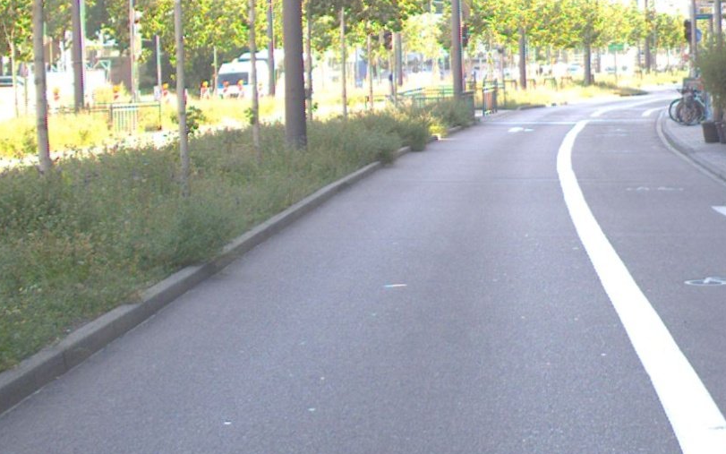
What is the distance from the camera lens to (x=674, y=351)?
1600cm

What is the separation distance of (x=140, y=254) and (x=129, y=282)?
263cm

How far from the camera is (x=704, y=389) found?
46.7ft

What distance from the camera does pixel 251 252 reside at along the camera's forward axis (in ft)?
78.4

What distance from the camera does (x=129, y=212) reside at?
74.5 feet

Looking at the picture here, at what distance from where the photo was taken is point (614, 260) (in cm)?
2344

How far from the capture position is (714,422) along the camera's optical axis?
12979mm

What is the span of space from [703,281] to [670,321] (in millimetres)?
3080

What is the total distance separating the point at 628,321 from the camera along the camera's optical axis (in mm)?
17888

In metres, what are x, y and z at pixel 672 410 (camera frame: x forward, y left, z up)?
(13.38, -1.35, -0.80)

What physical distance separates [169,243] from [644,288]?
4220mm

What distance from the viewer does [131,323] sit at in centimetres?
1739

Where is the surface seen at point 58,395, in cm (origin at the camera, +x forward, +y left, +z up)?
(1401, 138, -75)

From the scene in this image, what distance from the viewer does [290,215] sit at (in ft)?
94.3

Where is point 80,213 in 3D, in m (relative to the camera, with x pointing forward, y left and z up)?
(22.01, 2.01, 0.10)
